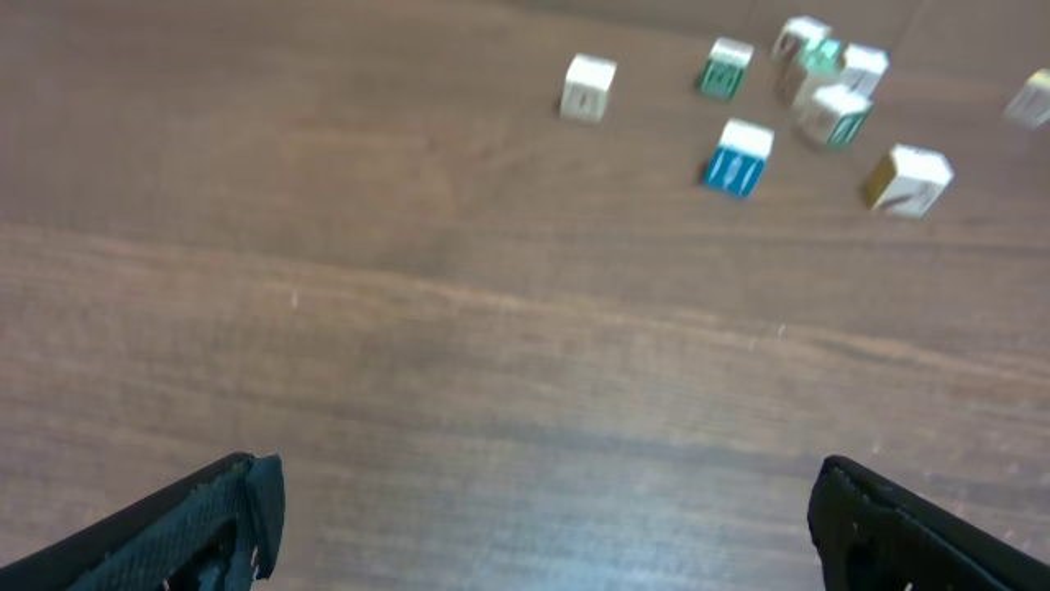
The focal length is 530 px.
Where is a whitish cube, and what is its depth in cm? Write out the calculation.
Location: (909, 179)
Edge pixels: (881, 161), (933, 201)
Size in pixels = √((933 - 881)² + (201 - 161)²) = 66 px
True size ≈ 4.0 cm
Distance from the camera = focal length · true size / size in pixels = 530 · 4.0 / 66 = 32.1 cm
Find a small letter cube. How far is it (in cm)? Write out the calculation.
Location: (734, 166)
Edge pixels: (725, 190), (754, 125)
Size in pixels = √((754 - 725)² + (190 - 125)²) = 71 px
True size ≈ 4.5 cm
Distance from the camera = focal length · true size / size in pixels = 530 · 4.5 / 71 = 33.6 cm
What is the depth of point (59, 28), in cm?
39.1
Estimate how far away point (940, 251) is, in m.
0.323
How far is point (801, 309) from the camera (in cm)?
27.5
